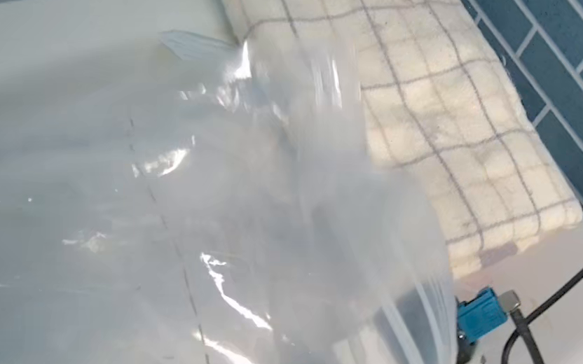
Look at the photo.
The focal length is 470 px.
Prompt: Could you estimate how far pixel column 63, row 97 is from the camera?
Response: roughly 37.9 centimeters

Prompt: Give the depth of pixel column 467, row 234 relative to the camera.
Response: roughly 32.1 centimeters

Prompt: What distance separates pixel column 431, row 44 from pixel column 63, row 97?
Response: roughly 26.8 centimeters

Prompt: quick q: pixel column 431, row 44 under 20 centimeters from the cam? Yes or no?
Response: no

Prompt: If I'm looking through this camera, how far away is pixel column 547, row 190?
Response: roughly 35.8 centimeters

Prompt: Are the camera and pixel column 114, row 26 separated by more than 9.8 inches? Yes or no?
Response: yes

